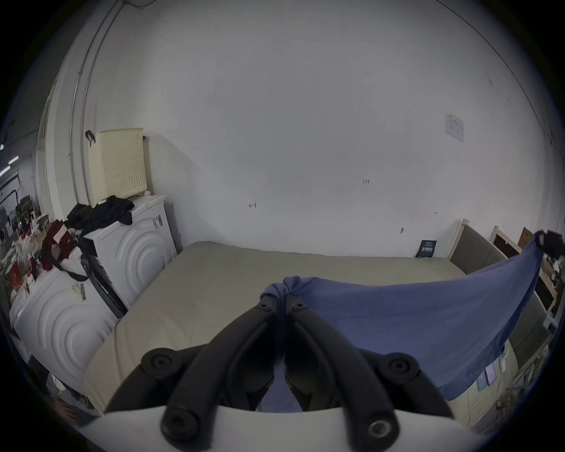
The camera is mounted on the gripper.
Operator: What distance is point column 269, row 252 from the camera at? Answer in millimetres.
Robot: About 993 millimetres.
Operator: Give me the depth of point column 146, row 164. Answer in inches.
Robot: About 36.0 inches.
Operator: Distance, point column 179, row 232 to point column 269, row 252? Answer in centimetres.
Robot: About 74.2 centimetres.
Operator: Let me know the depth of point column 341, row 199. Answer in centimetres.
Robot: About 88.5 centimetres.
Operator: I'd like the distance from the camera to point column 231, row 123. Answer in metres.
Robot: About 0.772 metres.
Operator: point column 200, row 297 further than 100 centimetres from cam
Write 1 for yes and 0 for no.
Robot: 0
